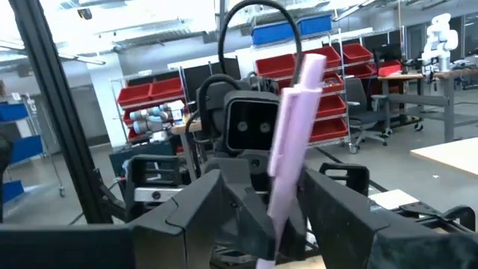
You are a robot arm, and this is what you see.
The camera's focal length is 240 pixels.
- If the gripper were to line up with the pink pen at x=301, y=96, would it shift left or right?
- right
